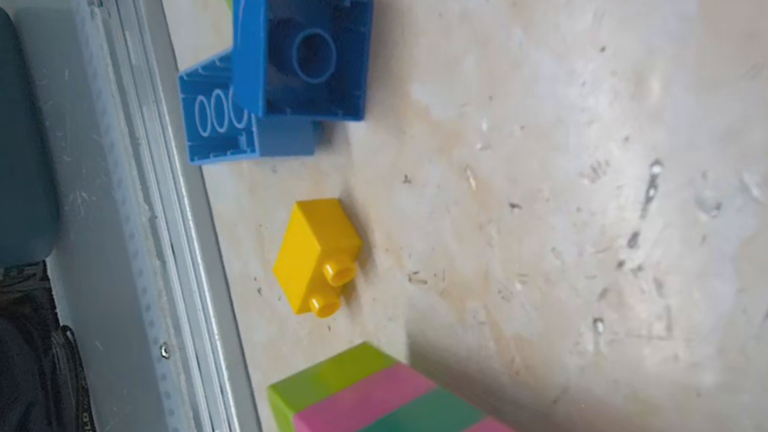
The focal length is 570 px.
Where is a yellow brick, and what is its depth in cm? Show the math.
Position in the image: (314, 267)
Opposite edges: (301, 312), (337, 200)
Span in pixels = sqrt((337 - 301)^2 + (312 - 200)^2) = 118 px
Actual span ≈ 3.7 cm
Distance from the camera = focal length * actual span / span in pixels = 570 * 3.7 / 118 = 17.9 cm
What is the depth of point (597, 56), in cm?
11.1
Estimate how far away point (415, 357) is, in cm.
17.2
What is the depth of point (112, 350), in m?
0.48
